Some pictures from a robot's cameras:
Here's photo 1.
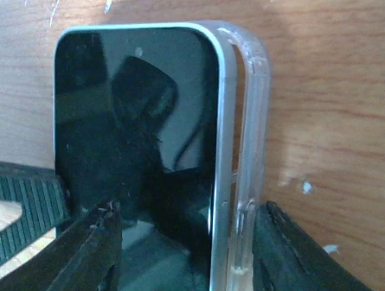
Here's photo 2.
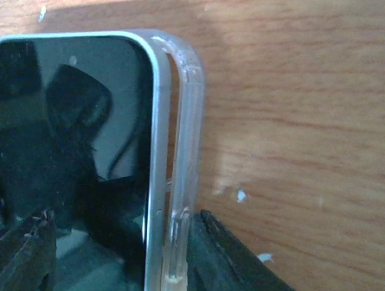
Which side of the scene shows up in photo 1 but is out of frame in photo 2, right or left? left
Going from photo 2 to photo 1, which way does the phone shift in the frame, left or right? right
